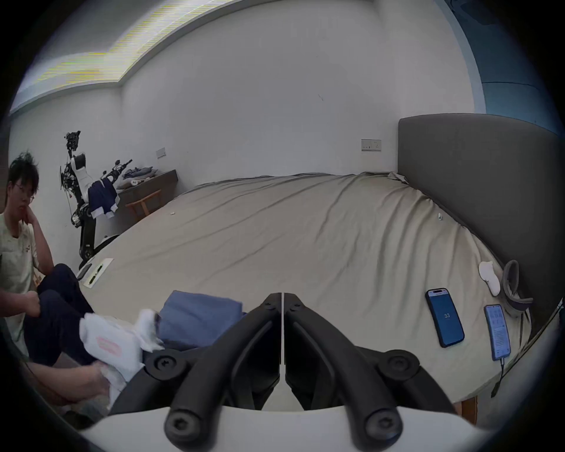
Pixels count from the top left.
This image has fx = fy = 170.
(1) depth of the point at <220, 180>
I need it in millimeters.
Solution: Somewhere near 1593 millimeters.
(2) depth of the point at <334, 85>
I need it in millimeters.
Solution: Somewhere near 971 millimeters.
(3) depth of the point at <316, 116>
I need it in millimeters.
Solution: Somewhere near 1142 millimeters.
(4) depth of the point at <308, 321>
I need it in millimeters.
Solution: Somewhere near 73 millimeters.
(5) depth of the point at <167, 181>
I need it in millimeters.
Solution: Somewhere near 1515 millimeters.
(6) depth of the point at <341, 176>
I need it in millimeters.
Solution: Somewhere near 1232 millimeters.
